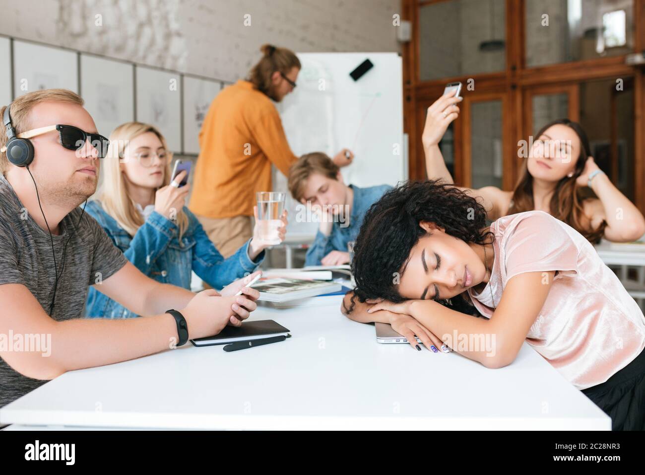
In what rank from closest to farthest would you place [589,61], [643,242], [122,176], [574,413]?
[574,413] → [122,176] → [643,242] → [589,61]

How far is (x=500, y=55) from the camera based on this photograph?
6020 mm

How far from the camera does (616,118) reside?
216 inches

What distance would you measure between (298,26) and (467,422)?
16.5 feet

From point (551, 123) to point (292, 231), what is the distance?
2.06 meters

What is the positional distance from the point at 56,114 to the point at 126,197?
79cm

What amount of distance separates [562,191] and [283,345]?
6.28 ft

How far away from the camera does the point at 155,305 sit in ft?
4.35

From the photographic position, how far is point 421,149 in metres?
6.56

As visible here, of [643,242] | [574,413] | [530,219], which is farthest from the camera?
[643,242]

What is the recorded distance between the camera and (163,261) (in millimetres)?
1866

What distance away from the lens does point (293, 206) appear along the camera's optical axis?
397 centimetres

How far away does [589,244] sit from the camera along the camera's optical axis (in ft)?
3.81

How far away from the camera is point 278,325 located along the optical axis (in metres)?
1.17

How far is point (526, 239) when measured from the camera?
40.9 inches

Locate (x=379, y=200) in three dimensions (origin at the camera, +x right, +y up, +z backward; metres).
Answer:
(0.14, 0.09, -1.29)

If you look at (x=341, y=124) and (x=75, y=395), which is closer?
(x=75, y=395)

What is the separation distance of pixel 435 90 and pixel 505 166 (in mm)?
1264

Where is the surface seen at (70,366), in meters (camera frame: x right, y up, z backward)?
(-0.43, -0.22, -0.90)

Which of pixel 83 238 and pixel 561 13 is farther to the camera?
pixel 561 13

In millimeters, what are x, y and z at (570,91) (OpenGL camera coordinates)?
(2678, 1579, -5648)

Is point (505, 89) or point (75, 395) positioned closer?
point (75, 395)

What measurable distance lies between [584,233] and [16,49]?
3.06m
